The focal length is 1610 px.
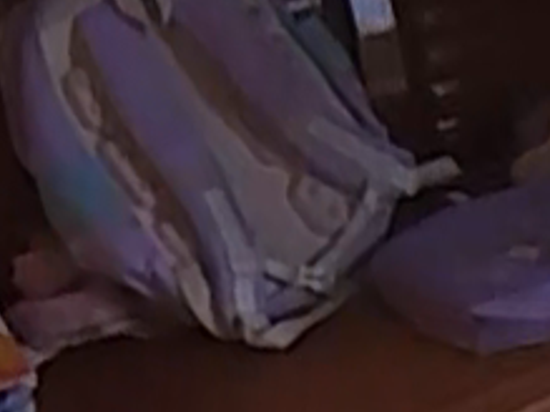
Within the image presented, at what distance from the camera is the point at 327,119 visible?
1808 mm

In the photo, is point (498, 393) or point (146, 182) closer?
point (498, 393)

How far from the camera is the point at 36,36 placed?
1696 mm

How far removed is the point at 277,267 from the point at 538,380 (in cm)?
34.6

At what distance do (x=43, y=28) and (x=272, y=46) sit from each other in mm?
254

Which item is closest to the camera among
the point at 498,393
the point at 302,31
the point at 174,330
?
the point at 498,393

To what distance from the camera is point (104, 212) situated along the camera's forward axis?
1691 millimetres

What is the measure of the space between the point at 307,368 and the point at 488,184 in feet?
1.299

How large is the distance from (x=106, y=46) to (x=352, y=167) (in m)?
0.309

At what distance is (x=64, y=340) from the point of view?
172.2 cm

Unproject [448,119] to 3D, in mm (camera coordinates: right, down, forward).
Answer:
(211, -105, 1953)

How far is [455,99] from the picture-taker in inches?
78.02

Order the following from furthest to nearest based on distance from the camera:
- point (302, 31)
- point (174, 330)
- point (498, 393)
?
point (302, 31)
point (174, 330)
point (498, 393)

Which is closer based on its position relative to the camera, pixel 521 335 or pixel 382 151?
pixel 521 335

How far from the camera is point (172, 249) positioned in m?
1.685

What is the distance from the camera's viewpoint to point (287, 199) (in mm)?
1745

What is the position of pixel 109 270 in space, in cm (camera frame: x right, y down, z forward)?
(-16.9, 6.5, 169.5)

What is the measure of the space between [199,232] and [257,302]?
0.096 metres

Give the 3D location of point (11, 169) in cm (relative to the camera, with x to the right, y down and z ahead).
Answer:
(-27.4, -3.9, 172.8)

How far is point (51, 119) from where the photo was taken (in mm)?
1703

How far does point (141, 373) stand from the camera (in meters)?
1.643

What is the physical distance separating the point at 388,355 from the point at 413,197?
270mm

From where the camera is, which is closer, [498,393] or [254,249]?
[498,393]
